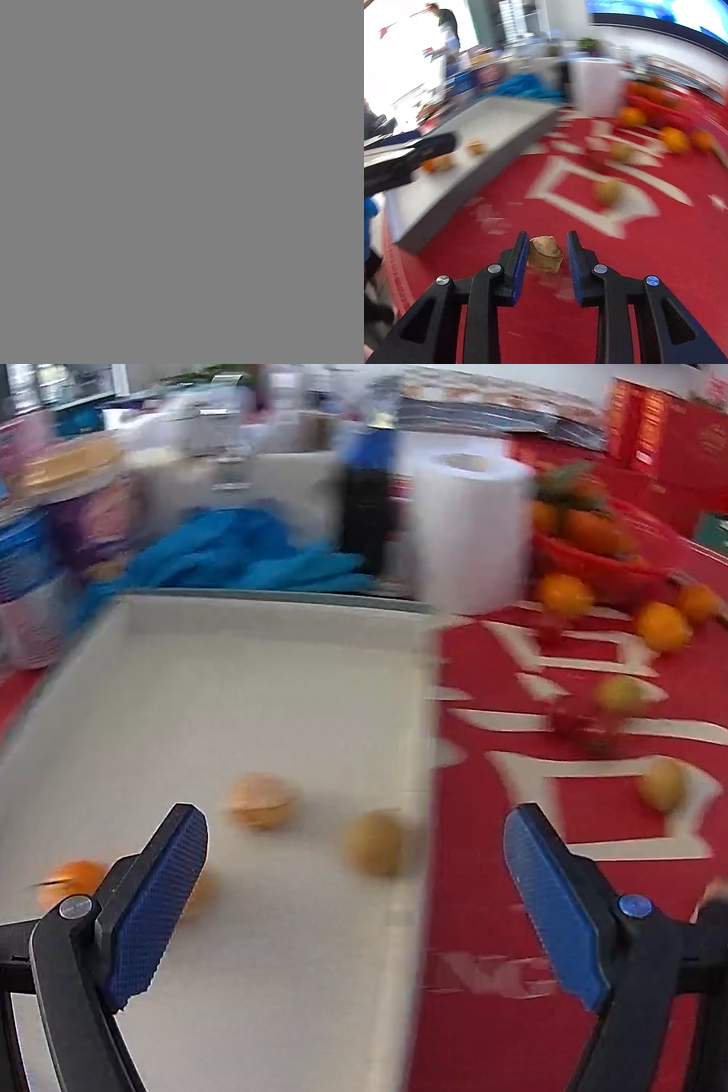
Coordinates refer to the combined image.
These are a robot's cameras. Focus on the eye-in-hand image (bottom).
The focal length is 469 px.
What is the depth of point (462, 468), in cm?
29.0
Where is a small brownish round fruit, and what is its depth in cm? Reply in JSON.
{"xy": [375, 843], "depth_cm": 17.0}
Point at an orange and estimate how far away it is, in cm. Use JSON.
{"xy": [76, 877], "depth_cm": 14.5}
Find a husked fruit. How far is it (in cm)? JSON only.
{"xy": [260, 800], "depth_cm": 18.4}
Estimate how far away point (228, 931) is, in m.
0.16
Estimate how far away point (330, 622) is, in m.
0.28
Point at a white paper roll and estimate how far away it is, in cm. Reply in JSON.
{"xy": [469, 529], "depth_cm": 27.4}
